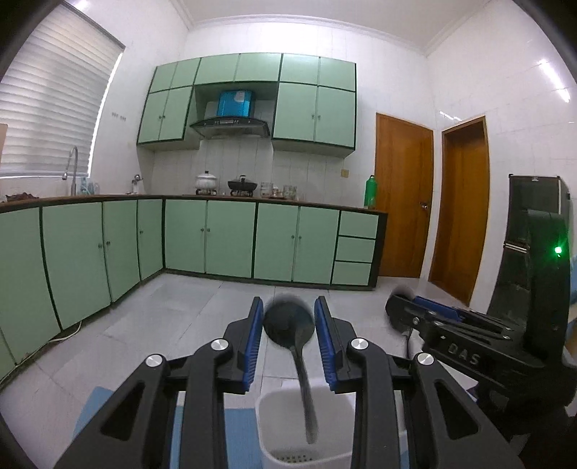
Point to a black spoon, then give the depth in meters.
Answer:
(288,323), 0.119 meters

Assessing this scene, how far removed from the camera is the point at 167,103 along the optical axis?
67.34 inches

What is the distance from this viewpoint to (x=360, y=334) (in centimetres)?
128.5

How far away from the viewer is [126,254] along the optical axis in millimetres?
1318

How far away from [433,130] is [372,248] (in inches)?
76.17

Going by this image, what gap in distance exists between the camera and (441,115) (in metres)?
2.016

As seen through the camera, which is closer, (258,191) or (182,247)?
(182,247)

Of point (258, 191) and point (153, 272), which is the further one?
point (258, 191)

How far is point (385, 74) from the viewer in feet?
6.571

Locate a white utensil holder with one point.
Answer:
(268, 414)

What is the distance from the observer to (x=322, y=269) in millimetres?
1964

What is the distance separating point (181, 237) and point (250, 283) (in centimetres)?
78.4

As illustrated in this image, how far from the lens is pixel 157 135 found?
70.26 inches

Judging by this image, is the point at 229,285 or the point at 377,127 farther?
the point at 377,127

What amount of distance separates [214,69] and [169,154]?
3.691 feet

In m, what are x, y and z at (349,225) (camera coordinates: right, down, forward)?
(0.532, -0.177, 1.876)

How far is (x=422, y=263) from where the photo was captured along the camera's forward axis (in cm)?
251.0

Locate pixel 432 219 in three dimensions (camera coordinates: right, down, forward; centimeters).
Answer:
(182.1, -33.5, 236.1)

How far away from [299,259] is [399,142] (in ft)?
6.092
